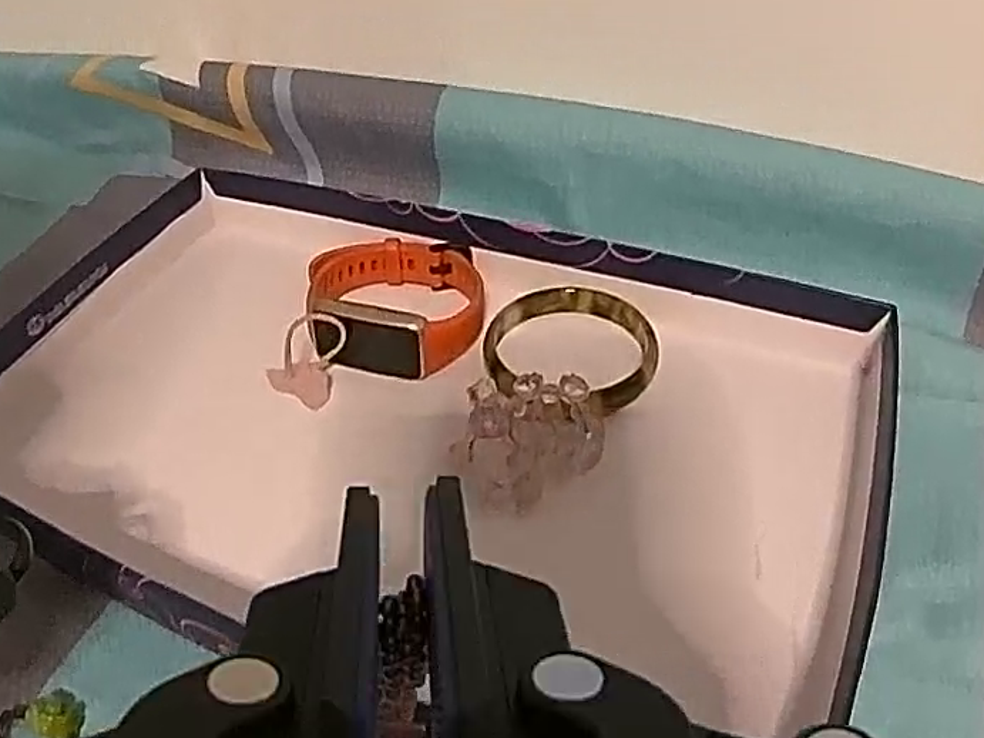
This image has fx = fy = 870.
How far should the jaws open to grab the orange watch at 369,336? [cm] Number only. 6.3
